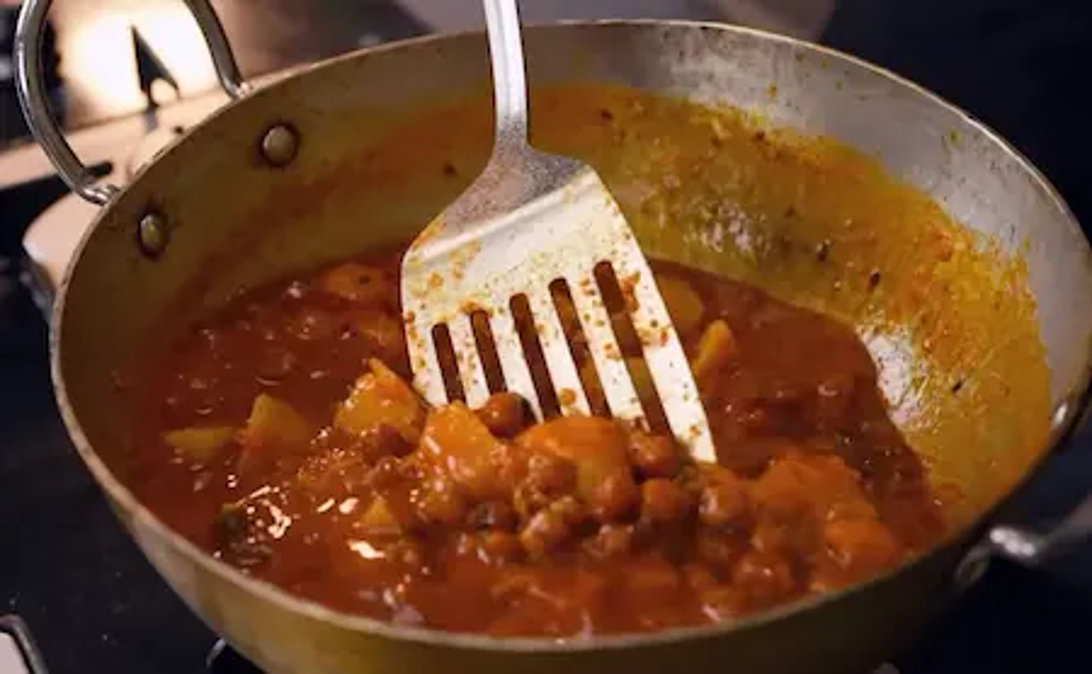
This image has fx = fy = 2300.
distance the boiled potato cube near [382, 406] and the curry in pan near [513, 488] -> ~2.5 inches
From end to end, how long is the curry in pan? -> around 8.6 inches
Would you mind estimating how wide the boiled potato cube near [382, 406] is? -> Maybe 0.9 inches.
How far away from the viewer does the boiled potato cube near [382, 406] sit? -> Roughly 25.4 inches.
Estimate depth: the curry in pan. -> Approximately 23.6 inches.
